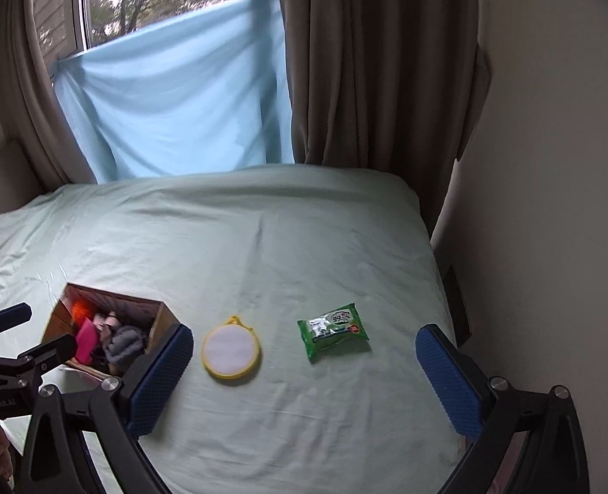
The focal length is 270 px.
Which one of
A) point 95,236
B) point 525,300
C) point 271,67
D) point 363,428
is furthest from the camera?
point 271,67

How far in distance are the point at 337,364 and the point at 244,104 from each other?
904 mm

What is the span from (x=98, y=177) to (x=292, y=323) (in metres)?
1.341

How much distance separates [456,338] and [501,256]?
11.36 inches

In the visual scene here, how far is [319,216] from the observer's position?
65.1 cm

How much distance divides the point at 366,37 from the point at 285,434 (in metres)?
0.907

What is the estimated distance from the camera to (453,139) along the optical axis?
63.8cm

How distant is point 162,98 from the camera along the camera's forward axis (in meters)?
0.816

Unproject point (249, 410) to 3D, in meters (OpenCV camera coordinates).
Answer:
(-0.086, 0.260, 0.352)

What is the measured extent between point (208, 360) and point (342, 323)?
0.783ft

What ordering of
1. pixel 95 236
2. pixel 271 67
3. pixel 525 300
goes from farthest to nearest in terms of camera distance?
pixel 271 67 → pixel 95 236 → pixel 525 300

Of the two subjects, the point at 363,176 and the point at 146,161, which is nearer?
the point at 363,176

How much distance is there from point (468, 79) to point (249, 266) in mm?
754

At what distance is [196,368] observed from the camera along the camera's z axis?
40.2 cm

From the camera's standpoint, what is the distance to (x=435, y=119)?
2.140 ft

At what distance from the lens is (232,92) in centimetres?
82.8

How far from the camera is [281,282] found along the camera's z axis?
1.738ft

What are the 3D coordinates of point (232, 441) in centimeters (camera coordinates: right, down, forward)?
(-11.0, 30.0, 31.3)

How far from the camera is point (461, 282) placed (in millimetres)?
685

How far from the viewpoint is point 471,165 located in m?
0.651

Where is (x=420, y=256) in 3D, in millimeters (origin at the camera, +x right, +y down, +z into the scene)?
(261, 21, 551)

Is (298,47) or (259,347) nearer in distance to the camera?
(259,347)

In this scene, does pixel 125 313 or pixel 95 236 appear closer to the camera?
pixel 125 313
